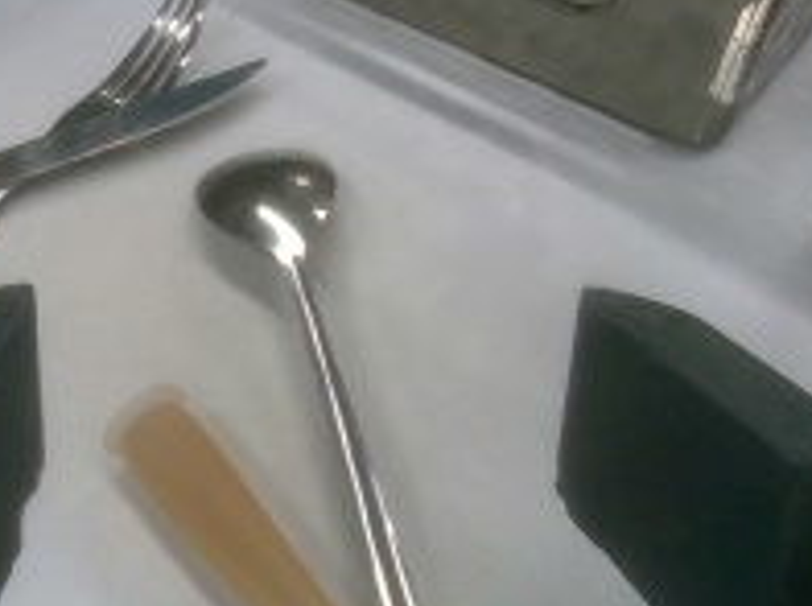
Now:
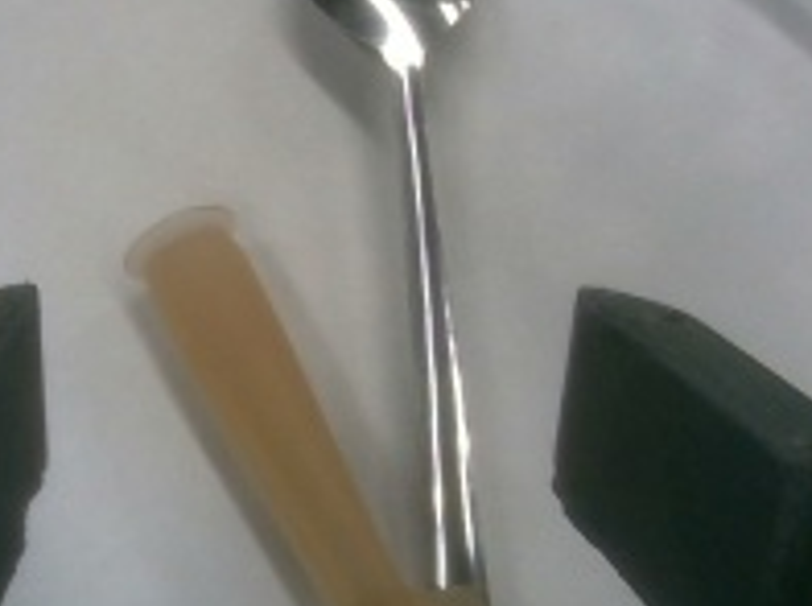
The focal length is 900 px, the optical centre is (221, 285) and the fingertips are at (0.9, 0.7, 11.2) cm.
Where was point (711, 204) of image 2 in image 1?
[547, 314]
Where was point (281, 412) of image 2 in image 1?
[240, 528]
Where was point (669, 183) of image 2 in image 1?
[512, 305]
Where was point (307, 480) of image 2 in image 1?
[268, 575]
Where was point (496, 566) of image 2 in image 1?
out of view
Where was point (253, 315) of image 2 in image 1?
[208, 460]
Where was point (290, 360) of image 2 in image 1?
[241, 489]
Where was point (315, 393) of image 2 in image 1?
[269, 515]
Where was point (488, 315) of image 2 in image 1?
[394, 430]
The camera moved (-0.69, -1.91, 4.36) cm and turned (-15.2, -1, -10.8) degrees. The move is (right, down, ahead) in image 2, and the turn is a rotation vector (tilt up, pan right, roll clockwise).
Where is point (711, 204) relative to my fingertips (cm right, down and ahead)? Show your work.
Same point in image 1: (547, 314)
Lens distortion: small
With the camera's turn undone = (547, 314) rotated by (15.2, 1, 10.8) degrees = (582, 137)
Shift in x = 582 - 711 = -129 px
Pixels from centre = 582 - 221 = 361 px
Depth = (focal length * move right - pixels from centre * move ahead) / shift = (900 * (-0.69) - 361 * 4.36) / (-129) = (-621 - 1573.96) / (-129) = -2194.96 / (-129) = 17.0 cm
Right of the camera = (x - centre x) * depth / focal length = (711 - 221) * 17.0 / 900 = 9.3 cm
Down from the camera = (y - centre y) * depth / focal length = (204 - 285) * 17.0 / 900 = -1.5 cm
Offset = (right, down, depth) - fingertips = (9.3, -1.5, 17.0) - (0.9, 0.7, 11.2) = (8.4, -2.2, 5.8) cm
Would the fingertips close on that exact spot? no
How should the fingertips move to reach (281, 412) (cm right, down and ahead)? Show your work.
Same point in image 1: (240, 528)
Lens distortion: small
With the camera's turn undone = (240, 528) rotated by (15.2, 1, 10.8) degrees = (233, 286)
Shift in y = 286 - 412 = -126 px
Pixels from centre = 286 - 285 = 1 px
Depth = (focal length * move down - pixels from centre * move ahead) / shift = (900 * (-1.91) - 1 * 4.36) / (-126) = (-1719 - 4.36) / (-126) = -1723.36 / (-126) = 13.7 cm
Right of the camera = (x - centre x) * depth / focal length = (281 - 221) * 13.7 / 900 = 0.9 cm
Down from the camera = (y - centre y) * depth / focal length = (412 - 285) * 13.7 / 900 = 1.9 cm
Offset = (right, down, depth) - fingertips = (0.9, 1.9, 13.7) - (0.9, 0.7, 11.2) = (0.0, 1.2, 2.5) cm
Would the fingertips close on that exact spot? no
